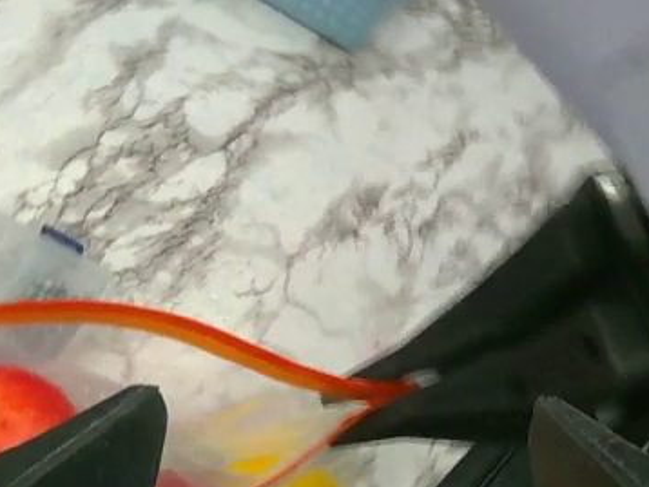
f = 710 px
the spot at pixel x=412, y=314-the spot at pixel x=205, y=382 closer to camera = spot at pixel x=205, y=382
the spot at pixel x=350, y=156-the spot at pixel x=272, y=408 closer to camera = spot at pixel x=272, y=408
the spot at pixel x=504, y=19-the spot at pixel x=109, y=58 closer to camera = spot at pixel x=109, y=58
distance between the spot at pixel x=102, y=136 and the spot at pixel x=272, y=408 (inches) = 9.2
